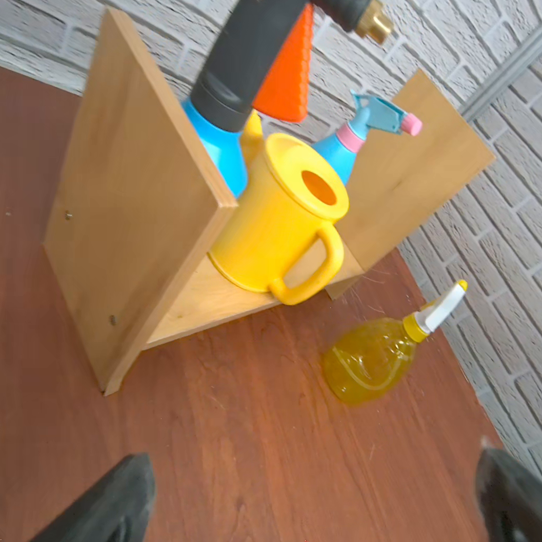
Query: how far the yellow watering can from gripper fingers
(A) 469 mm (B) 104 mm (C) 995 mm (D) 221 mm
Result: (D) 221 mm
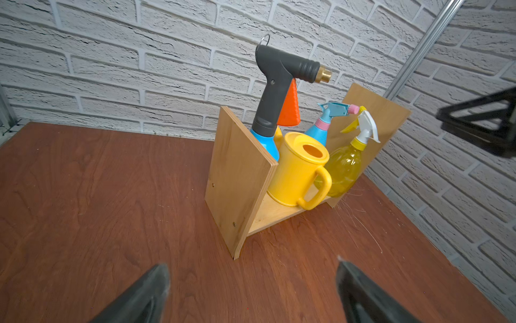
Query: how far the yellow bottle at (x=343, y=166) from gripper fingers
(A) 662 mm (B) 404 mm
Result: (B) 404 mm
